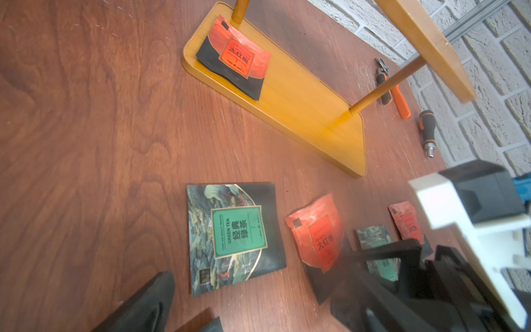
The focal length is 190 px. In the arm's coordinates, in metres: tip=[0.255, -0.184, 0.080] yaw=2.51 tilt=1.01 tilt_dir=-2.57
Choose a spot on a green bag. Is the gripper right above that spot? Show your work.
Green bag: at (238, 238)
Going straight down, the gripper lands at: (219, 272)
Offset right in the picture ≈ 0.015 m
Offset up in the picture ≈ 0.025 m
Picture right, in the arm's axes = (cos(yaw), sin(yaw)) = (cos(2.51), sin(2.51)) = (-0.807, 0.590)
Picture up, in the arm's axes = (-sin(yaw), cos(yaw)) = (-0.590, -0.807)
Move = offset right * picture right + offset up * picture up = 0.015 * (-0.807, 0.590) + 0.025 * (-0.590, -0.807) = (-0.027, -0.011) m
Goal = tip + move = (0.255, -0.184) + (-0.027, -0.011) = (0.228, -0.195) m
Length of the move = sqrt((-0.027)^2 + (-0.011)^2) = 0.029 m
Lined up (within 0.02 m)? 0.029 >= 0.02, so no
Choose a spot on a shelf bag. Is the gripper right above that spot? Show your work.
Shelf bag: at (233, 57)
Going straight down, the gripper lands at: (219, 272)
Offset right in the picture ≈ -0.008 m (measured parallel to the ground, though from here the point appears right of the landing spot)
Offset up in the picture ≈ 0.216 m
Picture right, in the arm's axes = (cos(yaw), sin(yaw)) = (cos(2.51), sin(2.51)) = (-0.807, 0.590)
Picture up, in the arm's axes = (-sin(yaw), cos(yaw)) = (-0.590, -0.807)
Move = offset right * picture right + offset up * picture up = -0.008 * (-0.807, 0.590) + 0.216 * (-0.590, -0.807) = (-0.121, -0.179) m
Goal = tip + move = (0.255, -0.184) + (-0.121, -0.179) = (0.134, -0.363) m
Length of the move = sqrt((-0.121)^2 + (-0.179)^2) = 0.216 m
Lined up (within 0.02 m)? 0.216 >= 0.02, so no
